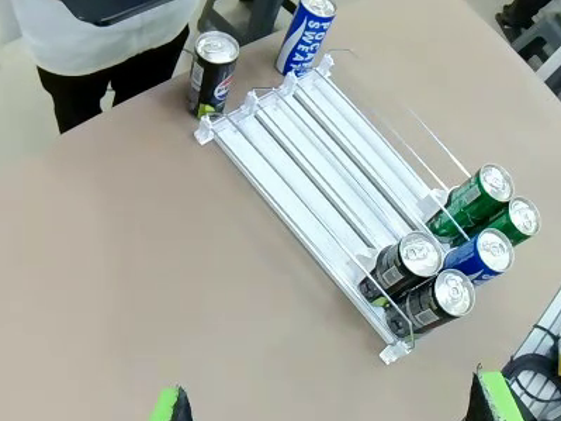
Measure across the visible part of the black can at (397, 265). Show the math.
Physical span: about 5.2 cm
Endpoints: (386, 247), (411, 288)
Span in pixels = sqrt((411 - 386)^2 + (288 - 247)^2) = 48 px
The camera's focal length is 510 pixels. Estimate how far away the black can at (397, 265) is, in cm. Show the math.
Distance = focal length * physical span / span in pixels = 510 * 5.2 / 48 = 55.2 cm
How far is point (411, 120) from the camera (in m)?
0.766
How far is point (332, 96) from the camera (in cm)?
72.4
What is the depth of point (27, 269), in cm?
51.9
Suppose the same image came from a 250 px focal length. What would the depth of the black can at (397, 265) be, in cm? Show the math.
Distance = focal length * physical span / span in pixels = 250 * 5.2 / 48 = 27.1 cm
